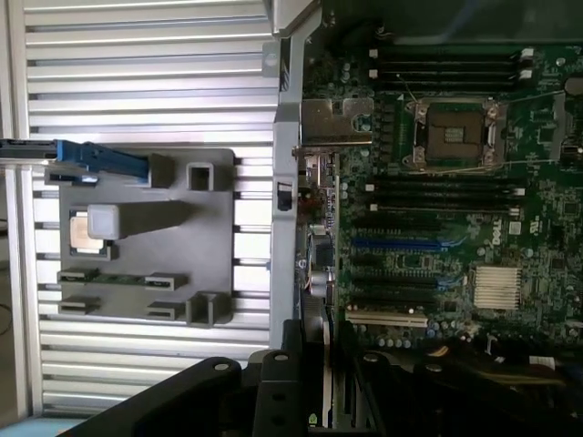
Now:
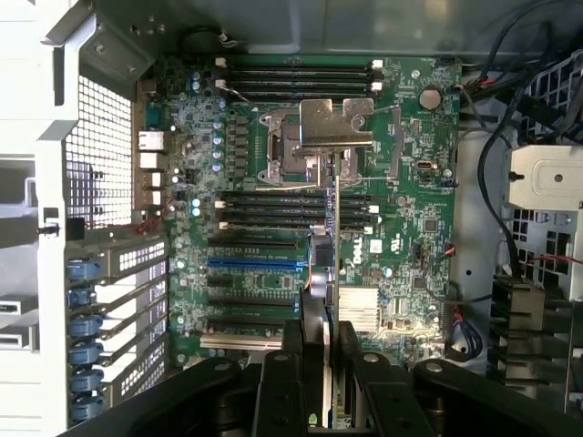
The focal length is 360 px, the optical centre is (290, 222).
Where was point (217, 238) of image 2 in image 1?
[360, 220]
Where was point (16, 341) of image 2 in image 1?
[169, 315]
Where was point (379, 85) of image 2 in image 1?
[529, 72]
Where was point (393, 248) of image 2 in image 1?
[532, 230]
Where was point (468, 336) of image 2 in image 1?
out of view
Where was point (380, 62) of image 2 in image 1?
[531, 50]
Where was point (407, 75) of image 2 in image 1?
[552, 62]
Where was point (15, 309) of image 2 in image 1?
[168, 285]
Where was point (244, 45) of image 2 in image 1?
[393, 37]
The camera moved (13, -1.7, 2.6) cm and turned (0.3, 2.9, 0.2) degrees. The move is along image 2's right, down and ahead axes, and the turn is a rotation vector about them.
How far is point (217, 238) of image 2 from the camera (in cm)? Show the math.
Match in image 1: (360, 220)
Lens distortion: small
Corrected for the turn = (360, 220) rotated by (-0.3, -2.9, -0.2) degrees = (341, 222)
Shift in x = 341 - 217 = 124 px
Pixels from centre = 341 - 290 = 51 px
Depth = (focal length * move right - pixels from centre * move ahead) / shift = (360 * 13 - 51 * 2.6) / 124 = (4680 - 132.6) / 124 = 4547.4 / 124 = 36.7 cm
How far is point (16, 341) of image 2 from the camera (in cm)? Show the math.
Match in image 1: (169, 315)
Lens distortion: small
Corrected for the turn = (169, 315) rotated by (-0.3, -2.9, -0.2) degrees = (149, 319)
Shift in x = 149 - 16 = 133 px
Pixels from centre = 149 - 290 = -141 px
Depth = (focal length * move right - pixels from centre * move ahead) / shift = (360 * 13 - (-141) * 2.6) / 133 = (4680 - (-366.6)) / 133 = 5046.6 / 133 = 37.9 cm
